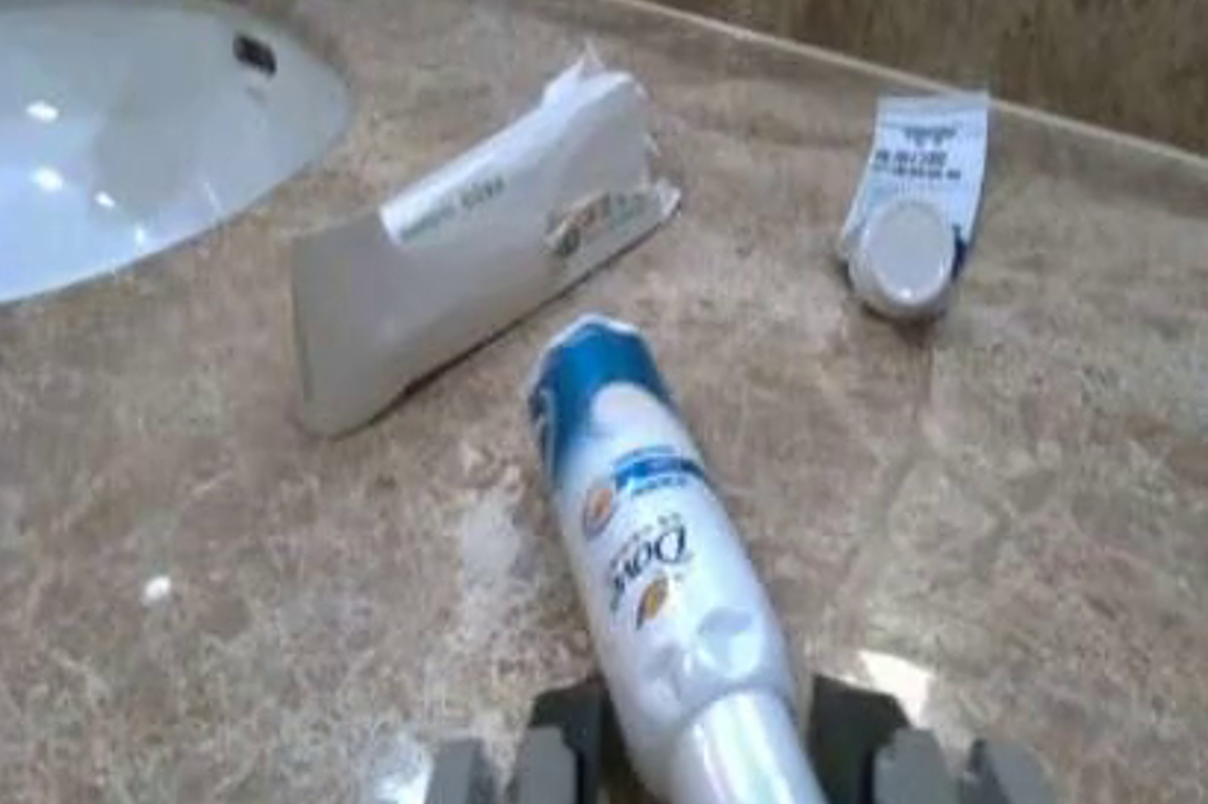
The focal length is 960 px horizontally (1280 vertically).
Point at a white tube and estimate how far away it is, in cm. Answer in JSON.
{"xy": [679, 614], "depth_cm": 20.2}
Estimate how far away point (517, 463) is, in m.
0.288
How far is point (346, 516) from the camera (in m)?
0.271
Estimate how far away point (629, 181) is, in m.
0.370
